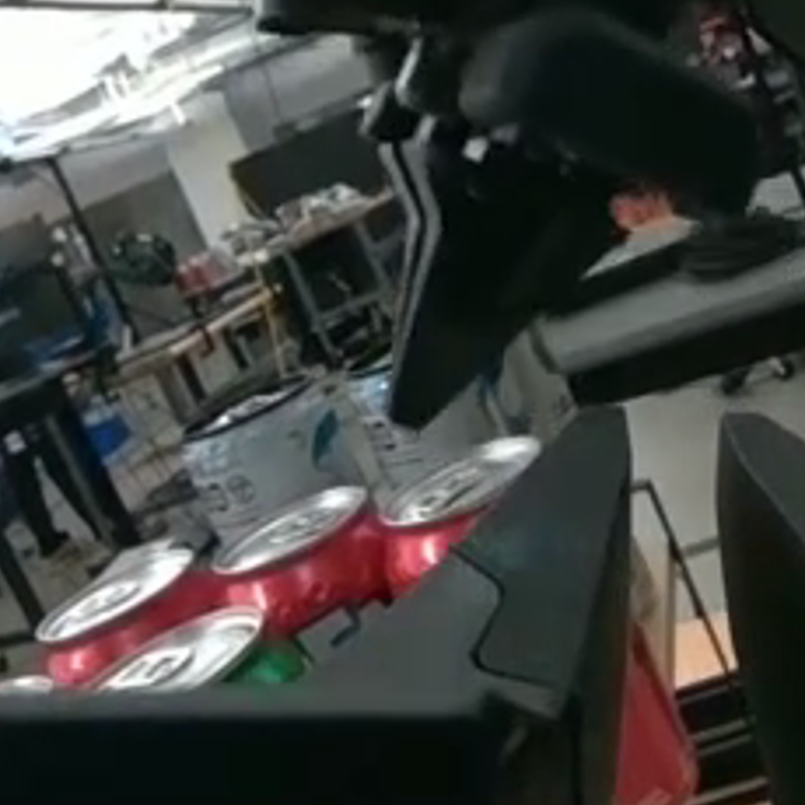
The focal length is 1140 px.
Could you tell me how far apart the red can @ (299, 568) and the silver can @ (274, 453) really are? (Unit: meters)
Roughly 0.066 m.

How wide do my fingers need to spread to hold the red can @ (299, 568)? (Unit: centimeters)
My estimate is 4.9 cm.

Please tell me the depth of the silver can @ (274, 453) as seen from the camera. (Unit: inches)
Maybe 15.9 in.

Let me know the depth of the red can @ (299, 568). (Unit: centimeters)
The red can @ (299, 568) sits about 34.6 cm away.

